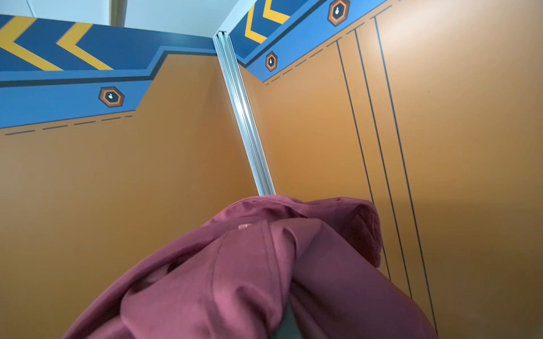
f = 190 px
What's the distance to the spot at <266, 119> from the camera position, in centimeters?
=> ~60.4 cm
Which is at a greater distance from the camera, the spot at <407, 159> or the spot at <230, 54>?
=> The spot at <230, 54>
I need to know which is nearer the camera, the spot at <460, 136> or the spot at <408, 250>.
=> The spot at <460, 136>
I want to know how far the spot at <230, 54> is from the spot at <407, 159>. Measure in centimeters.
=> ~55.8 cm
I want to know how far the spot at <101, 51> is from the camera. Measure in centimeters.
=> ~42.9 cm
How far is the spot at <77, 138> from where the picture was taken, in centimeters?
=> ~39.2 cm
